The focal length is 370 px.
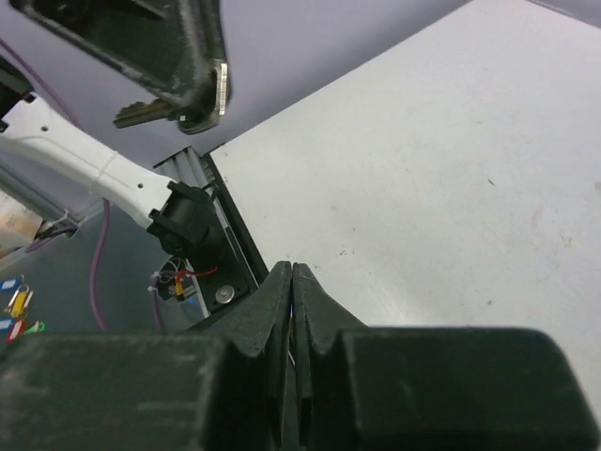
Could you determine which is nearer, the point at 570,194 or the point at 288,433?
the point at 288,433

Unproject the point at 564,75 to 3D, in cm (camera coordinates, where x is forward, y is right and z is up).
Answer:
(59.2, 43.2, 24.1)

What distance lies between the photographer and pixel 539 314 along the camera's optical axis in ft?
1.372

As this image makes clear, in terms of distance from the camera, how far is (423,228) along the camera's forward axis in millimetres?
521

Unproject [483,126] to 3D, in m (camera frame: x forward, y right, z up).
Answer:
(0.587, 0.295, 0.156)

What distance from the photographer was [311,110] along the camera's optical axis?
0.735 metres

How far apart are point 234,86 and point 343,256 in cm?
41.9

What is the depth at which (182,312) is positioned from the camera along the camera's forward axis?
56.6 cm

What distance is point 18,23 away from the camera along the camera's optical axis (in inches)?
20.74

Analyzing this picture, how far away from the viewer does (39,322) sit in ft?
2.087

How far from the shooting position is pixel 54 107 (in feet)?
2.022

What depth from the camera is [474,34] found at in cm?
71.1

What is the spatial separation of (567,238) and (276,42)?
581 mm

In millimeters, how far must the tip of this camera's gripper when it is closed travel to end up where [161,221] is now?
364

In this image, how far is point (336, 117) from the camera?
701 millimetres

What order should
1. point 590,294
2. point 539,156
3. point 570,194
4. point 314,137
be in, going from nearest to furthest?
point 590,294 → point 570,194 → point 539,156 → point 314,137

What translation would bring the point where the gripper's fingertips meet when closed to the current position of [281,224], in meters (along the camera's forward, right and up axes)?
(0.454, -0.025, 0.019)

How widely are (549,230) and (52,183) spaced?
0.824 m

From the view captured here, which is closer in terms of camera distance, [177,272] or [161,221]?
[161,221]

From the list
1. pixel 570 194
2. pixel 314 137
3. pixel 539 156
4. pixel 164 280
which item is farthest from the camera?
pixel 314 137

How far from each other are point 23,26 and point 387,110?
1.911 ft

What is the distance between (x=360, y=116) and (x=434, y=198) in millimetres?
230

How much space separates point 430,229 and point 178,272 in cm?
38.8

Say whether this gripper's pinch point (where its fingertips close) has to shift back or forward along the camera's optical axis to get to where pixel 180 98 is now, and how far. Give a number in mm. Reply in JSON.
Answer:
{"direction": "back", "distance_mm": 32}

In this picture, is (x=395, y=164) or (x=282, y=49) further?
(x=282, y=49)

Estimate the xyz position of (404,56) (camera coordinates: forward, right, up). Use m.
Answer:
(0.739, 0.213, 0.337)

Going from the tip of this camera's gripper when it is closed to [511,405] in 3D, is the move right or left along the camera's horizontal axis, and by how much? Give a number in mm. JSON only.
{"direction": "right", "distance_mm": 20}
